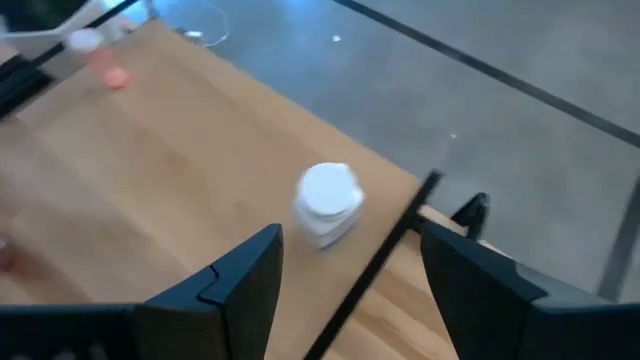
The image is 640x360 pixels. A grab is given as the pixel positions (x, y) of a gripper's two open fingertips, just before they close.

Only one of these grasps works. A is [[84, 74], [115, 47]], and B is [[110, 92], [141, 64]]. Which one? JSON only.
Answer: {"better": "A", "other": "misses"}

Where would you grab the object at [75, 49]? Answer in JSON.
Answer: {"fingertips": [[77, 72], [121, 48]]}

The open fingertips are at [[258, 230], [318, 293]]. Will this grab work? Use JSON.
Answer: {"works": false, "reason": "misses"}

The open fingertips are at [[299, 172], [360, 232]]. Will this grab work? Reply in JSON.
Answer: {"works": true}

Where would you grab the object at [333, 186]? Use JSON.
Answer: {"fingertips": [[298, 178], [356, 229]]}

